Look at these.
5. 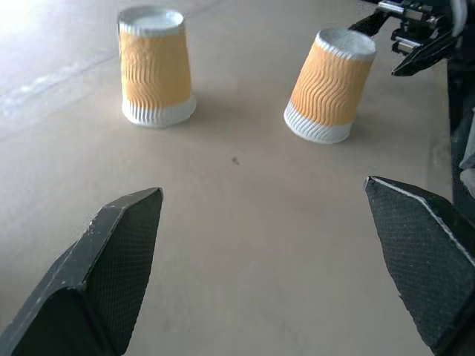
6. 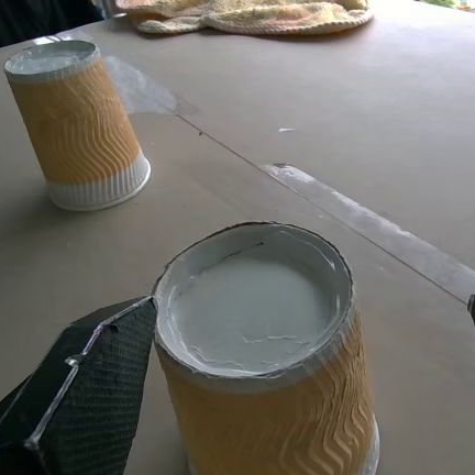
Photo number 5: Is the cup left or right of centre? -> right
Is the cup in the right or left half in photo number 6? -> left
